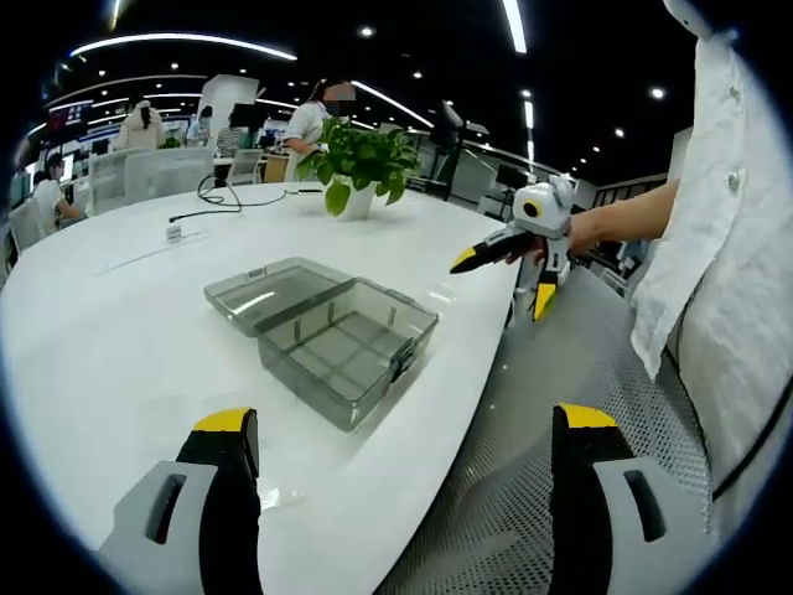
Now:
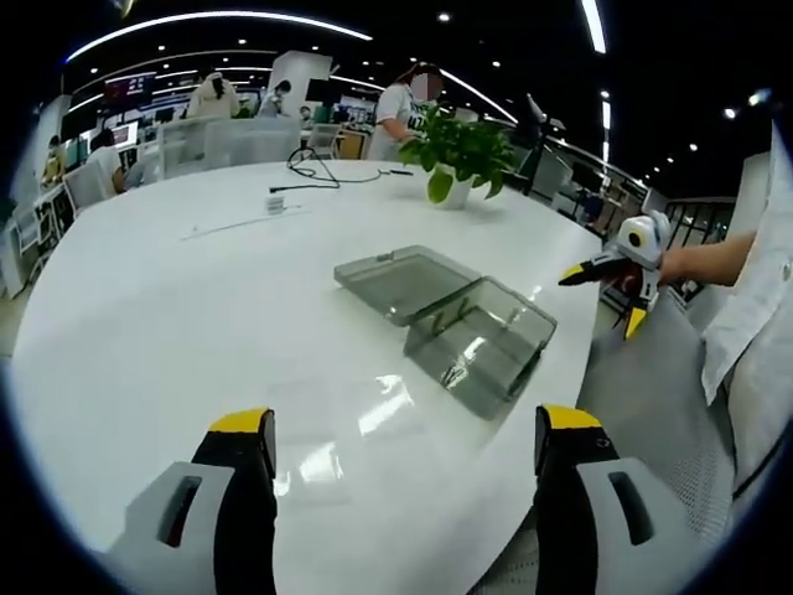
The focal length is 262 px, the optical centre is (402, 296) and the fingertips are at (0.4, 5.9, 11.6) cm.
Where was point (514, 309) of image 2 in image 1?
[392, 308]
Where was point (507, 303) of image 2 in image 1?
[383, 303]
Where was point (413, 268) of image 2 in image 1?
[288, 281]
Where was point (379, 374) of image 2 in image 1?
[234, 388]
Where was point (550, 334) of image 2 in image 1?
[429, 328]
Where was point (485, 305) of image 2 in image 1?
[362, 309]
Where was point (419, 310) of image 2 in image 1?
[265, 319]
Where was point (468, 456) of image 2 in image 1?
[325, 471]
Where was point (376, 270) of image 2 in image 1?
[247, 287]
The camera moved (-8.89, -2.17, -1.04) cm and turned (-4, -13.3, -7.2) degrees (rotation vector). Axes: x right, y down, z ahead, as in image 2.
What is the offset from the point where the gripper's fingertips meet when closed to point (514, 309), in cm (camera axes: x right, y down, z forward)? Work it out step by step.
Match in image 1: (392, 308)
Lens distortion: too large to triangulate
Estimated depth ≈ 32.2 cm
Right of the camera ≈ 14.8 cm
Down from the camera ≈ 1.7 cm
From the fingertips = (right, down, depth) - fingertips = (14.8, 1.7, 32.2) - (0.4, 5.9, 11.6) = (14.4, -4.2, 20.6) cm
Between the fingers? no
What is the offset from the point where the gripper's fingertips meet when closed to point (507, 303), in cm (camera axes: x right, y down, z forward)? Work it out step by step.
Match in image 1: (383, 303)
Lens distortion: too large to triangulate
Estimated depth ≈ 32.8 cm
Right of the camera ≈ 14.0 cm
Down from the camera ≈ 0.9 cm
From the fingertips = (right, down, depth) - fingertips = (14.0, 0.9, 32.8) - (0.4, 5.9, 11.6) = (13.6, -5.0, 21.2) cm
Between the fingers? no
